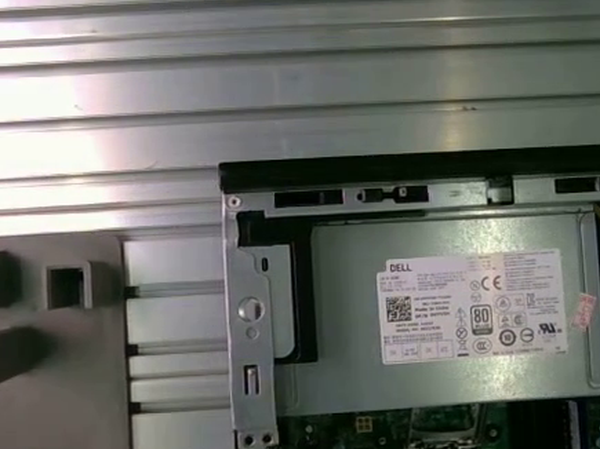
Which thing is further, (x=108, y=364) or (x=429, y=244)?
(x=108, y=364)

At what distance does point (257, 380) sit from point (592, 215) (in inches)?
6.07

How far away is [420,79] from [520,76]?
0.241 ft

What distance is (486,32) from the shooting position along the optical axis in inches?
16.20

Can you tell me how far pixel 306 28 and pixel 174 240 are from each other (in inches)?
7.01

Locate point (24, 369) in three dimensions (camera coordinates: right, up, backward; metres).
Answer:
(-0.183, -0.096, -0.343)

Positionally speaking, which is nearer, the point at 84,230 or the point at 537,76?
the point at 84,230

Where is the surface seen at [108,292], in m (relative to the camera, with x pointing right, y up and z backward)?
(-0.128, -0.045, -0.354)

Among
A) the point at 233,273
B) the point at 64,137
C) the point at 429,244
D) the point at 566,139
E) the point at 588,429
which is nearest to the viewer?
the point at 233,273

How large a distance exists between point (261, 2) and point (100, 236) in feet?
0.66

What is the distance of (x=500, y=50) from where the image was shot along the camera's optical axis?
0.41m

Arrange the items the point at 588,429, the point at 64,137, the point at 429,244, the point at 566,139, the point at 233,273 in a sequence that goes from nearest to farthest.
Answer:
the point at 233,273
the point at 429,244
the point at 588,429
the point at 64,137
the point at 566,139

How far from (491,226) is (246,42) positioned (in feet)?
0.79

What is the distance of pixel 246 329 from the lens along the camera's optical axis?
0.20 m

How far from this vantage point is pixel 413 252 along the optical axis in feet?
0.74

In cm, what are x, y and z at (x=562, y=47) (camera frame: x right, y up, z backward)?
(18.8, 12.8, -41.5)

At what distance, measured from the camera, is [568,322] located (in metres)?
0.23

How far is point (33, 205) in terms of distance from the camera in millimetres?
369

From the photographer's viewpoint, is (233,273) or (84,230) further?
(84,230)

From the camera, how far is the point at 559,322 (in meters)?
0.23

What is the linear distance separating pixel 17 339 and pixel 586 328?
0.32 meters

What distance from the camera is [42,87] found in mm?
376

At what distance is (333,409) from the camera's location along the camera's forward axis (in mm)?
219
